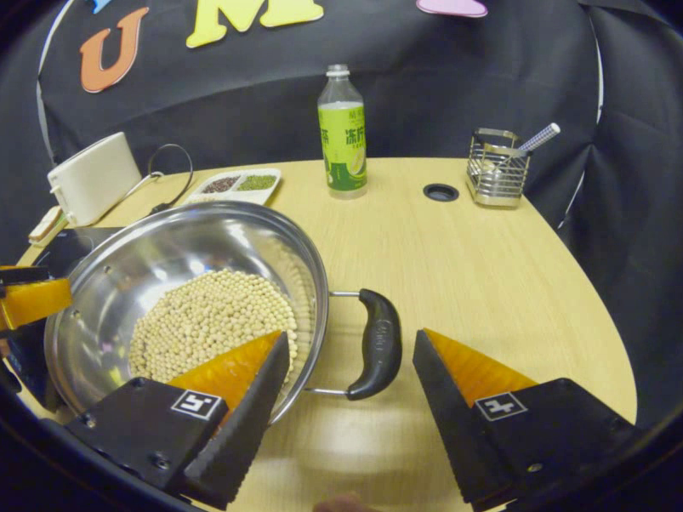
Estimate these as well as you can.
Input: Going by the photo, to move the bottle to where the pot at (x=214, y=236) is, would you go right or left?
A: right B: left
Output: B
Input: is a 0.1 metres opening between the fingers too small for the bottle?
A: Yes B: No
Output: B
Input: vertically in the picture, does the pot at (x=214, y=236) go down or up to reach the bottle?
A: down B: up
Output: B
